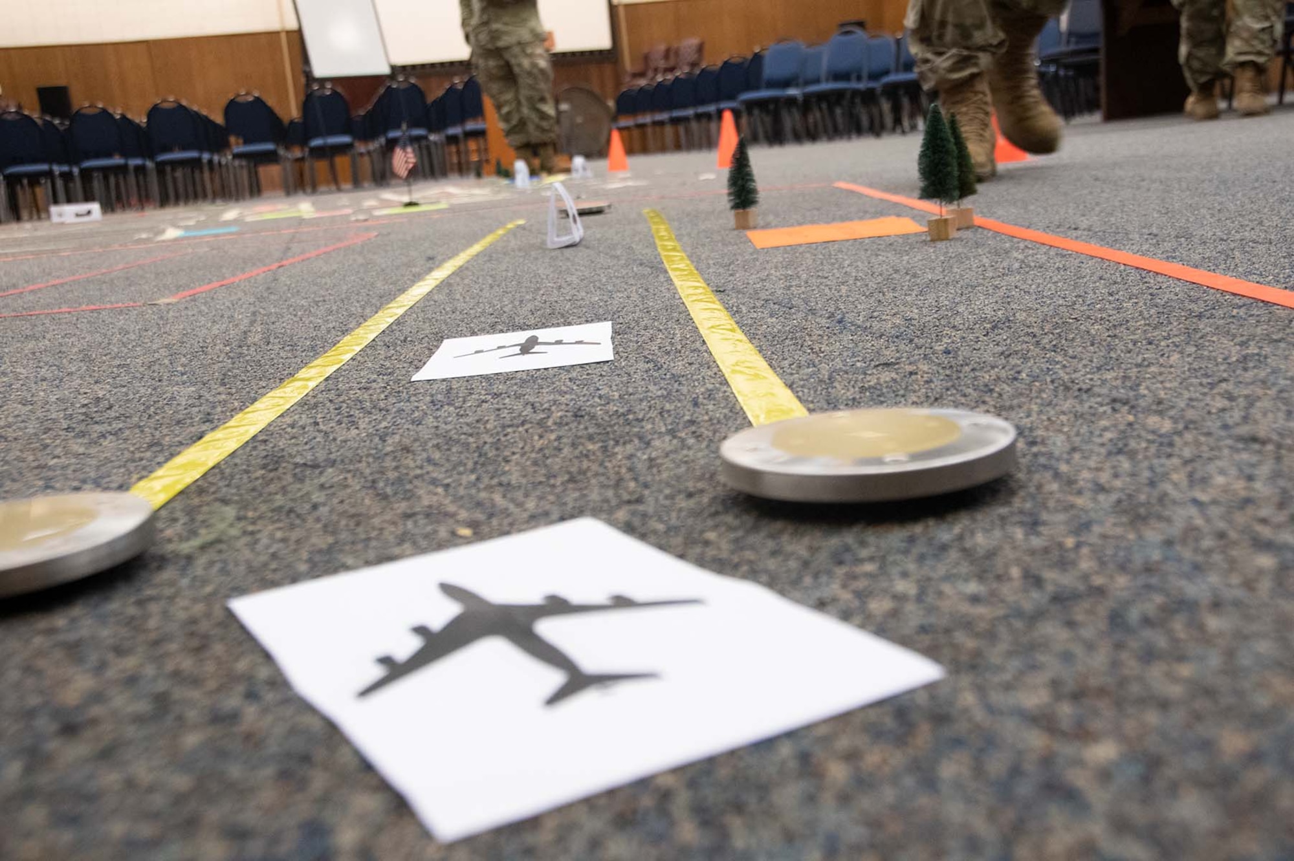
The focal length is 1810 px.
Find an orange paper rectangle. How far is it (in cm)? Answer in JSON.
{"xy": [832, 231], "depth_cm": 276.6}
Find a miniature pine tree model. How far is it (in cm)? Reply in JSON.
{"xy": [938, 171], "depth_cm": 257.1}
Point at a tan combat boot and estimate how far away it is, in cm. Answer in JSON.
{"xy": [1022, 88], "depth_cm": 327.6}
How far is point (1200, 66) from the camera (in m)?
4.797
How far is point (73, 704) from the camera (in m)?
1.366
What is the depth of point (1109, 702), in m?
1.297
